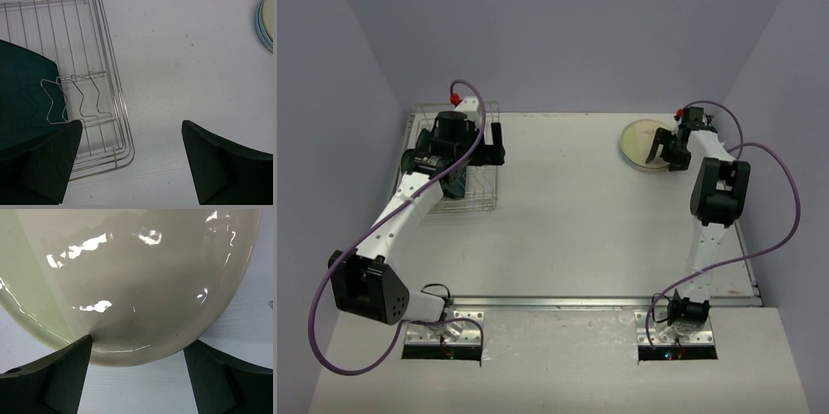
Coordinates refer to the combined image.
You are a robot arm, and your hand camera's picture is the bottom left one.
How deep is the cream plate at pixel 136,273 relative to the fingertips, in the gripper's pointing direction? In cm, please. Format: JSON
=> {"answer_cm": 3.1}
